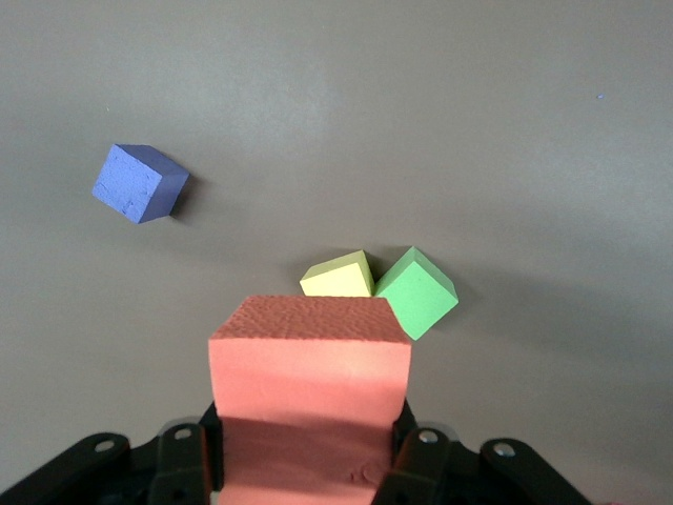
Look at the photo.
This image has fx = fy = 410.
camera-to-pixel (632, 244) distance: 16 inches
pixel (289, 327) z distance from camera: 5 inches
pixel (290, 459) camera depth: 5 inches
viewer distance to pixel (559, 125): 16 inches
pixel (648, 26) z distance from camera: 15 inches
